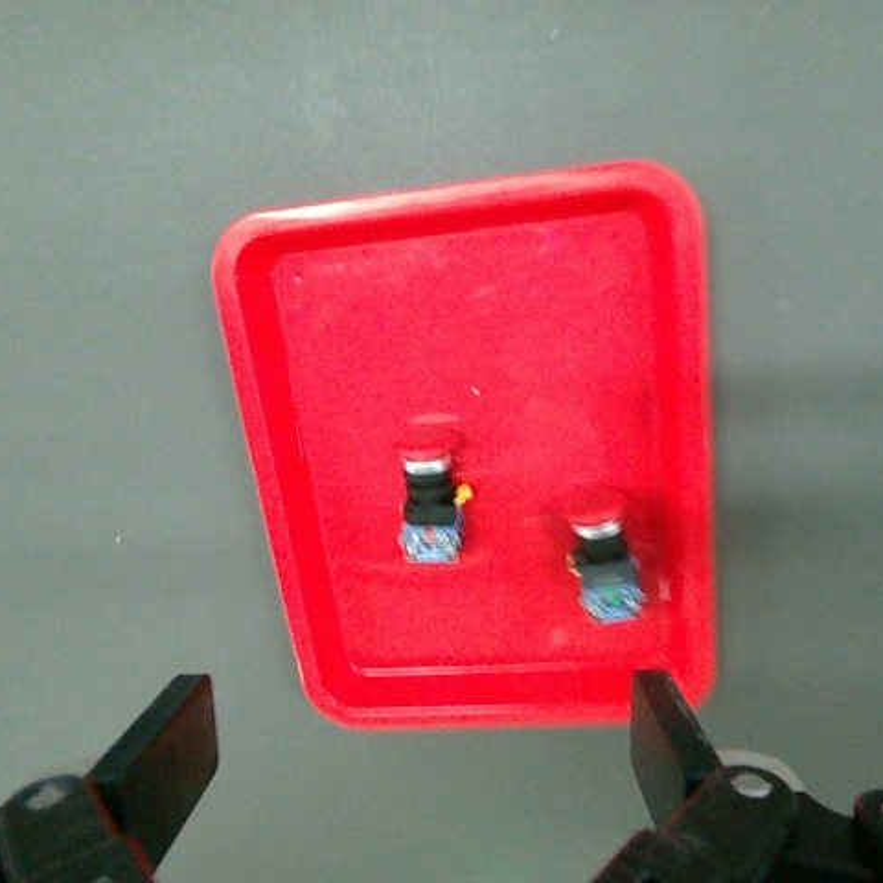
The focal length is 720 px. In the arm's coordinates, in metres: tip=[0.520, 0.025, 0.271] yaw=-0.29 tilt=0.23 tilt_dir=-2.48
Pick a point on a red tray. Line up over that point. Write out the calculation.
Red tray: at (525, 311)
Going straight down, the gripper lands at: (515, 426)
Gap right in the image ≈ 0.007 m
Gap up in the image ≈ 0.069 m
Image right, in the arm's axes = (cos(yaw), sin(yaw)) = (cos(-0.29), sin(-0.29)) = (0.958, -0.286)
Image up, in the arm's axes = (-sin(yaw), cos(yaw)) = (0.286, 0.958)
Move = gap right * image right + gap up * image up = 0.007 * (0.958, -0.286) + 0.069 * (0.286, 0.958) = (0.026, 0.064) m
Goal = tip + move = (0.520, 0.025) + (0.026, 0.064) = (0.546, 0.089) m
Length of the move = sqrt(0.026^2 + 0.064^2) = 0.069 m
Lined up before the move (within 0.02 m)? 0.069 >= 0.02, so no
